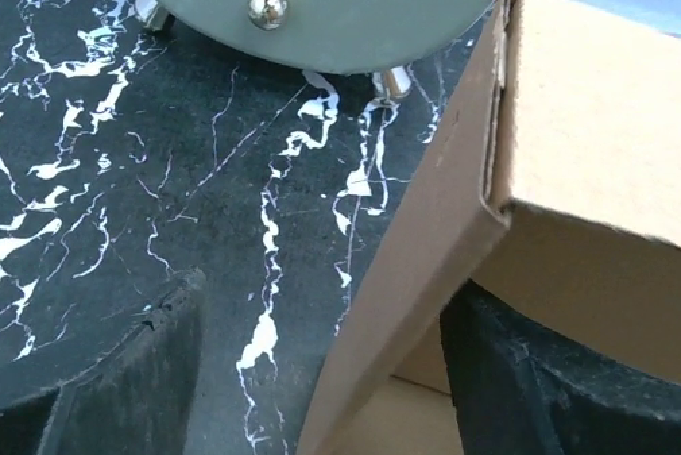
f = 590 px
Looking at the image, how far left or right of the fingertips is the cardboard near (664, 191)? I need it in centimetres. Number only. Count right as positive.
6
